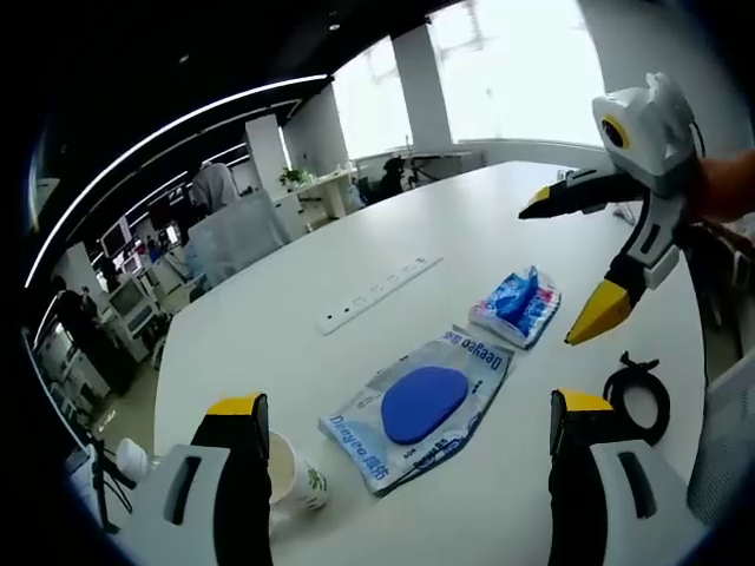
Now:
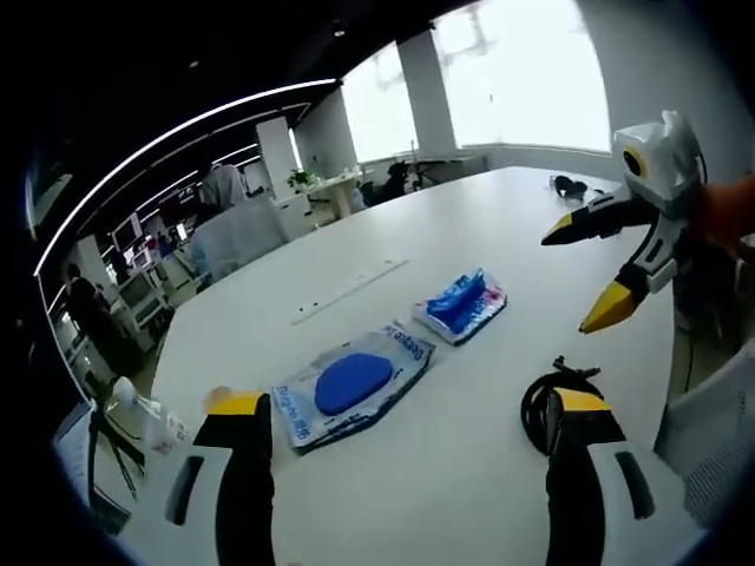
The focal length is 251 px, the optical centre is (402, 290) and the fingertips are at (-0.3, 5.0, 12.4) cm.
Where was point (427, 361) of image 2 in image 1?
[506, 369]
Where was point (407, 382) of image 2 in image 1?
[490, 396]
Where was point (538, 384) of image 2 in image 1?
[609, 383]
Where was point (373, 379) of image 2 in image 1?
[452, 396]
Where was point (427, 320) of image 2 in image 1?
[493, 324]
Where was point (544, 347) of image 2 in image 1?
[606, 344]
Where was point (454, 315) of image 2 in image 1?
[517, 317]
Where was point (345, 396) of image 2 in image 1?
[423, 421]
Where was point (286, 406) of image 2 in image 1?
[349, 441]
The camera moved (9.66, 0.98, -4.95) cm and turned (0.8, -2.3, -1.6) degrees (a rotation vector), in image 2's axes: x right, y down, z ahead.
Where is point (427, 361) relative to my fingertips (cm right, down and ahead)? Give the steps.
In image 1: (506, 369)
Lens distortion: too large to triangulate
Depth ≈ 30.5 cm
Right of the camera ≈ 3.2 cm
Down from the camera ≈ 9.0 cm
Offset = (right, down, depth) - fingertips = (3.2, 9.0, 30.5) - (-0.3, 5.0, 12.4) = (3.5, 4.0, 18.1) cm
Between the fingers? no
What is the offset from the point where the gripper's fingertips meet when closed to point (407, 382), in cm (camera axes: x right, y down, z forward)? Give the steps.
In image 1: (490, 396)
Lens distortion: too large to triangulate
Depth ≈ 28.9 cm
Right of the camera ≈ 0.7 cm
Down from the camera ≈ 11.2 cm
Offset = (right, down, depth) - fingertips = (0.7, 11.2, 28.9) - (-0.3, 5.0, 12.4) = (1.0, 6.2, 16.5) cm
Between the fingers? no
